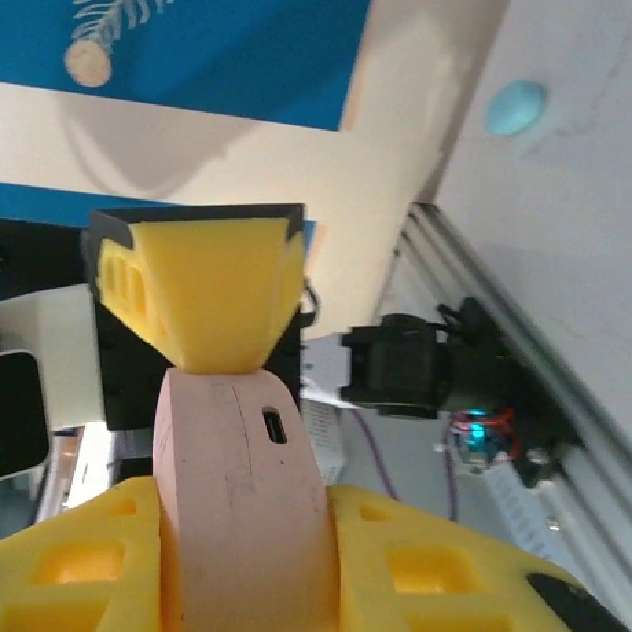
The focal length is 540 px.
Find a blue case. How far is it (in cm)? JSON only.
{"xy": [518, 105], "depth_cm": 48.2}
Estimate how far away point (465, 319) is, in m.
0.55
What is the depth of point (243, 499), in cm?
7.7
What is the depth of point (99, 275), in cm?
14.7
